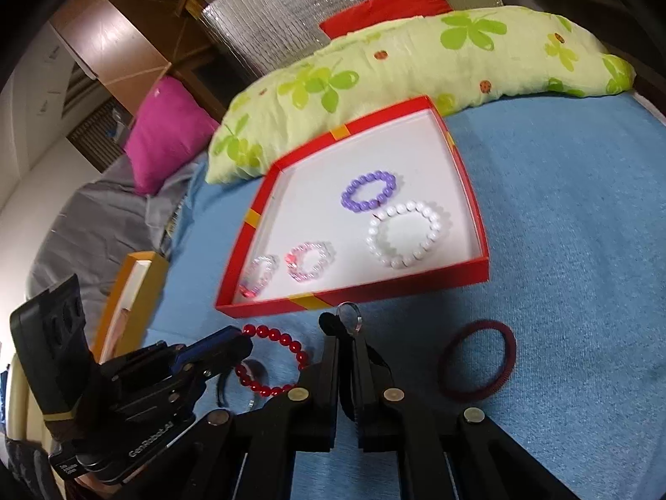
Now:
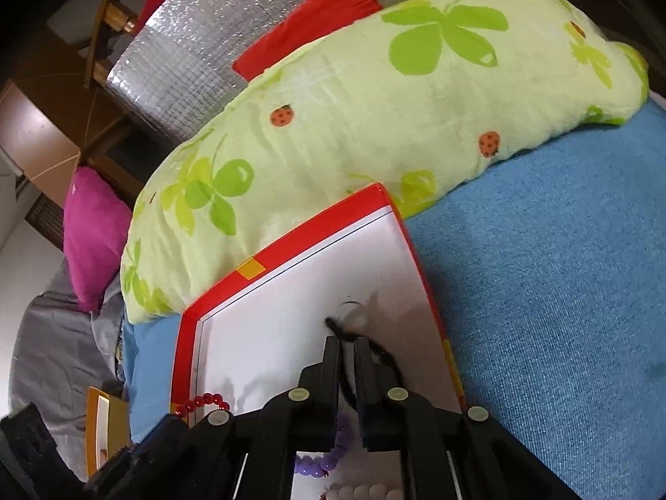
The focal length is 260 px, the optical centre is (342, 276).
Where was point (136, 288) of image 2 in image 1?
[232, 147]
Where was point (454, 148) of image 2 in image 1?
[466, 85]
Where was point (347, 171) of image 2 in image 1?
[410, 87]
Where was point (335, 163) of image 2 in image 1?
[405, 82]
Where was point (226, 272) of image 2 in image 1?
[321, 133]
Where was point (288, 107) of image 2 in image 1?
[384, 51]
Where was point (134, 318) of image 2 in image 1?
[217, 175]
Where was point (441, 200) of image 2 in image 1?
[458, 112]
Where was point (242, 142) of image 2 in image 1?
[354, 63]
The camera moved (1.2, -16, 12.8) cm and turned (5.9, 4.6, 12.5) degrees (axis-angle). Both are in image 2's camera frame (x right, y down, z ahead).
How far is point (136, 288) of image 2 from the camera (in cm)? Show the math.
Same point in image 1: (232, 147)
Lens distortion: too large to triangulate
Estimated depth ≈ 28.1 cm
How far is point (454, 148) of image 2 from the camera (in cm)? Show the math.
Same point in image 1: (466, 85)
Lens distortion: too large to triangulate
Estimated depth ≈ 14.5 cm
